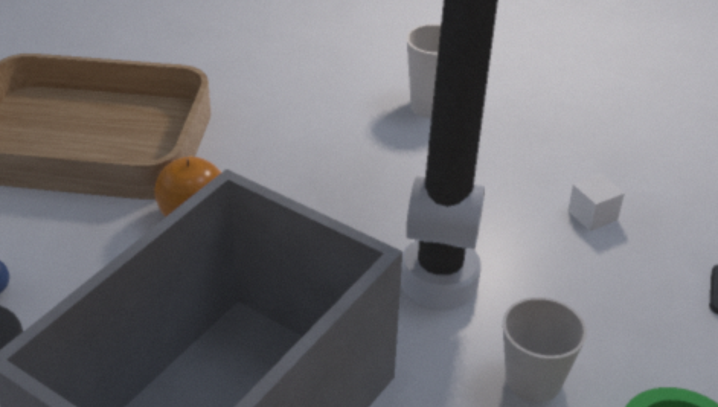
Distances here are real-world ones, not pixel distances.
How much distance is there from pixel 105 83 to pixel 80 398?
57.6 cm

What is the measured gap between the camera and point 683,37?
1504 millimetres

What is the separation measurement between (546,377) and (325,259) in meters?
0.230

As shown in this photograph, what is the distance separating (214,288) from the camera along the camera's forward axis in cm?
103.3

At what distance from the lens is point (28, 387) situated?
30.71 inches

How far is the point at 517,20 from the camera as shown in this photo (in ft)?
5.036

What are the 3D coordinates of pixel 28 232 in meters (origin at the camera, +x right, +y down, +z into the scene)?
(-0.380, 0.033, 1.165)

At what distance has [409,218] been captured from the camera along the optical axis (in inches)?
40.48

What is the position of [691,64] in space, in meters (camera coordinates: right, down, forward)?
(0.454, -0.190, 1.450)

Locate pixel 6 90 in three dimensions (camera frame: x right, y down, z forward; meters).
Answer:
(-0.475, -0.152, 1.363)

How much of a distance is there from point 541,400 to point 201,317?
0.342 m

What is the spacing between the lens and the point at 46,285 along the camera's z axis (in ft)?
3.610

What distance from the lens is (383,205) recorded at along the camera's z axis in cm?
121.4

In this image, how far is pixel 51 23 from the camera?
4.970ft

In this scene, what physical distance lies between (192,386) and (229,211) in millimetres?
175

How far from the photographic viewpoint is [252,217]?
3.240ft
